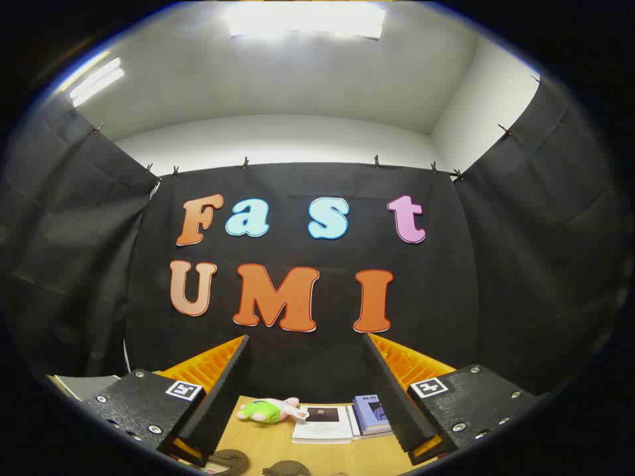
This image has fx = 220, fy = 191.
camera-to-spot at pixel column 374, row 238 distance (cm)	99.9
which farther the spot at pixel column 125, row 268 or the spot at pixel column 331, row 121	spot at pixel column 331, row 121
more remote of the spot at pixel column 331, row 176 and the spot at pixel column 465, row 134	spot at pixel column 465, row 134
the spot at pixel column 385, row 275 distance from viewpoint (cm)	91.8
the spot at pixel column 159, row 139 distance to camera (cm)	202.4
